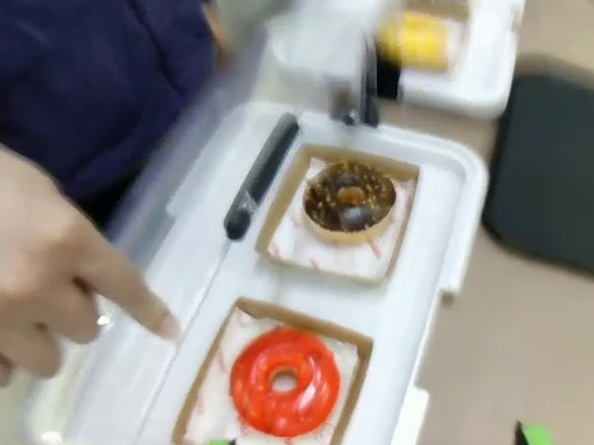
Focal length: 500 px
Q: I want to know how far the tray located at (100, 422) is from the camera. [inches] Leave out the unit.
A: 16.3
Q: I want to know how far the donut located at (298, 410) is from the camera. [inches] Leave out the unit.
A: 14.9
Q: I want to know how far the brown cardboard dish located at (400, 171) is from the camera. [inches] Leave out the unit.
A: 19.8
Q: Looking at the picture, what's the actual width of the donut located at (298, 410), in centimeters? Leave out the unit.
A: 8.9
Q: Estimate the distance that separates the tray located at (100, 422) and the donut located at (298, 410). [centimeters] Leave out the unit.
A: 19.5
